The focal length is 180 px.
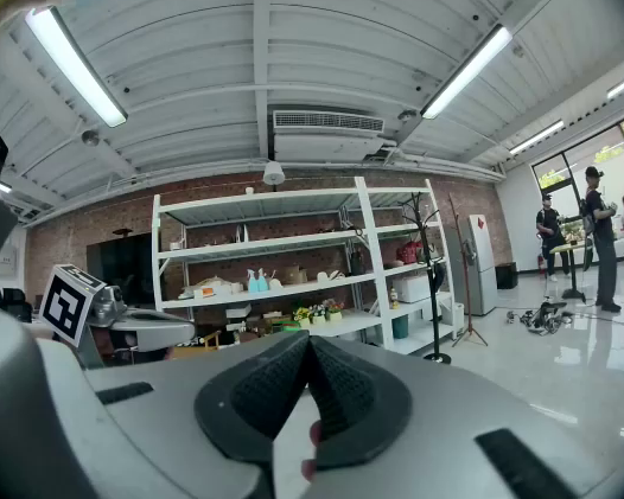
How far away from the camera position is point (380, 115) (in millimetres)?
1873

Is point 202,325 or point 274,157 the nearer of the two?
point 202,325

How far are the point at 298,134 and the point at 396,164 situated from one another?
1.534 m

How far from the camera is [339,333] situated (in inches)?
56.95

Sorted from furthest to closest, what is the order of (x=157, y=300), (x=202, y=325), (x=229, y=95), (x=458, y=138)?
(x=458, y=138), (x=202, y=325), (x=229, y=95), (x=157, y=300)

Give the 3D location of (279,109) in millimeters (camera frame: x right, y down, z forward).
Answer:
(-361, -1531, 1647)

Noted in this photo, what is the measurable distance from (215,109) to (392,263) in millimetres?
2433

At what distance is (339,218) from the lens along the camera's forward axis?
2257 mm

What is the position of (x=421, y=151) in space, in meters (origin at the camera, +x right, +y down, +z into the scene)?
(1.975, -1.774, 2.679)

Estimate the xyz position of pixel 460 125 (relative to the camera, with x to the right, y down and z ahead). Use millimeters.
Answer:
(2184, -1828, 1840)

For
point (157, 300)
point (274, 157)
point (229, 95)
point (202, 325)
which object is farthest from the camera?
point (274, 157)

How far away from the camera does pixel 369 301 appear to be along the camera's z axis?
2.242m

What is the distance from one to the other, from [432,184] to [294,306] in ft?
10.440

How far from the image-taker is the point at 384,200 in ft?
7.053

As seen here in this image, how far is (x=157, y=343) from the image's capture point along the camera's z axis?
0.161m

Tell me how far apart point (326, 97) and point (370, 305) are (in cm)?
245.7

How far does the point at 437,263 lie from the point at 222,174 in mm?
2675

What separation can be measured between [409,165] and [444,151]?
1.178 metres

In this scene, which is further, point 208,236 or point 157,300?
point 208,236

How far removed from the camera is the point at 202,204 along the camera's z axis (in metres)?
1.390

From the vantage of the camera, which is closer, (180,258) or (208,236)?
(180,258)

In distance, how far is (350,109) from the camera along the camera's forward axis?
176.3 cm

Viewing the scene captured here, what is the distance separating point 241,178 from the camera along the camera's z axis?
84.38 inches
